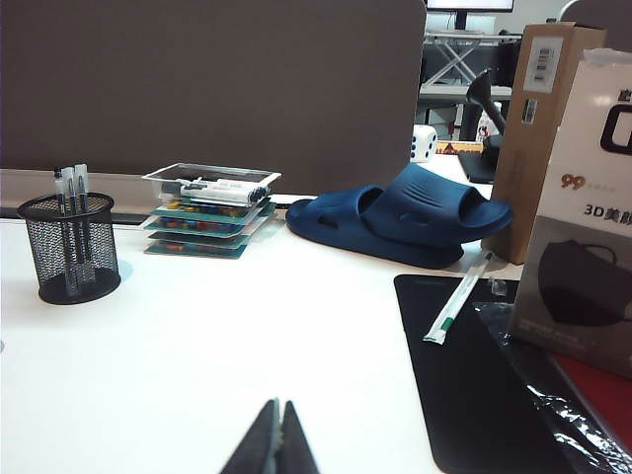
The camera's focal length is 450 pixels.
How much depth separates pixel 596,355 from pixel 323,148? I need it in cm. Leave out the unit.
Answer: 37.6
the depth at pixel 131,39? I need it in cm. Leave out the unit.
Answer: 70.8
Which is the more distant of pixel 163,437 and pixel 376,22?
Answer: pixel 376,22
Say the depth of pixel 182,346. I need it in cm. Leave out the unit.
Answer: 41.6
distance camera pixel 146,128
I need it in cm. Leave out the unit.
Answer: 76.5
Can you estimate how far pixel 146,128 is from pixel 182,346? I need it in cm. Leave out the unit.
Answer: 47.9
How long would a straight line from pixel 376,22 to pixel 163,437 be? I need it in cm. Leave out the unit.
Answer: 62.2
